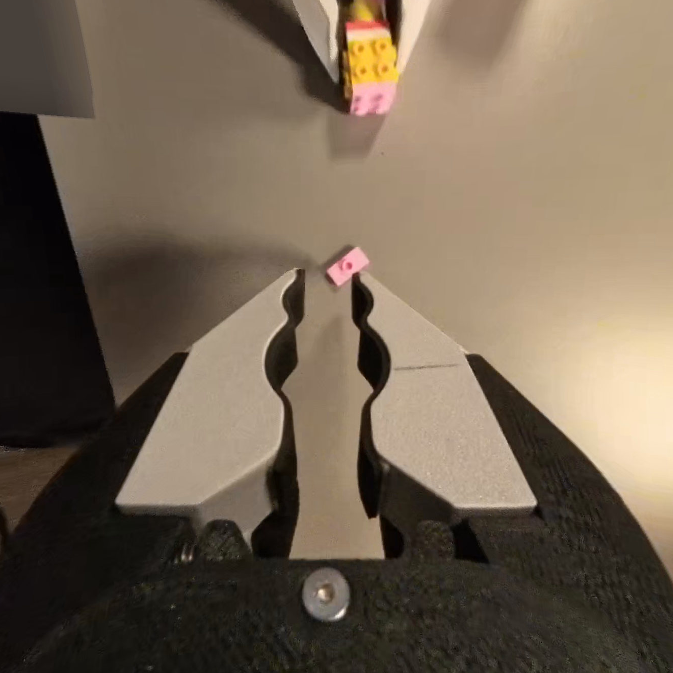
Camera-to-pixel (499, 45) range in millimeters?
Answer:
161 millimeters
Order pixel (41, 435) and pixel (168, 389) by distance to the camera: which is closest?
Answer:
Pixel (168, 389)
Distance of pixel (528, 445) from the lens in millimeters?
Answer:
75 millimeters
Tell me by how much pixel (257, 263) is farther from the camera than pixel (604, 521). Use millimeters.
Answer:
103 millimeters
